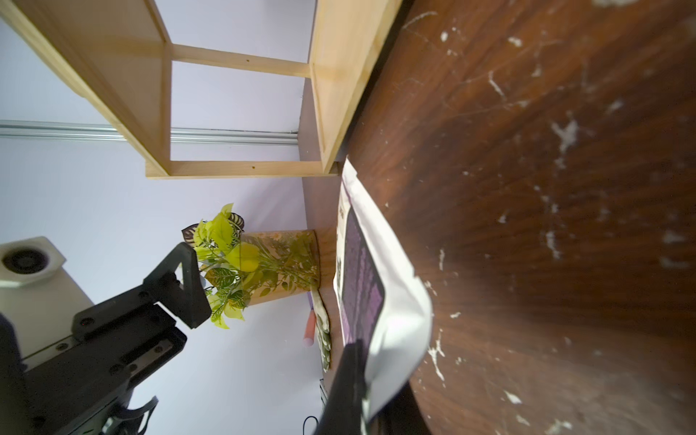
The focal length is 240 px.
Need depth of the surface at (290, 344) from the camera.
a. 0.18 m b. 0.09 m c. 0.36 m d. 0.74 m
Answer:
d
What depth does the camera see the surface at (540, 124) at?
a. 0.09 m b. 0.05 m
Answer:
a
Which would the camera see as farther away: the surface at (579, 357) or the surface at (367, 49)?
a. the surface at (579, 357) b. the surface at (367, 49)
Answer:
b
What distance separates the surface at (530, 265) from the camera?
a. 0.10 m b. 0.16 m
Answer:
a
Is the surface at (549, 375) less than 0.05 m from the camera?
a. Yes b. No
Answer:
b
What's the depth of the surface at (231, 167) in this frame?
a. 0.32 m b. 1.13 m c. 2.14 m d. 0.60 m
Answer:
a
From the surface at (231, 167), how far is the surface at (579, 357)?
a. 0.35 m b. 0.16 m
Answer:
a
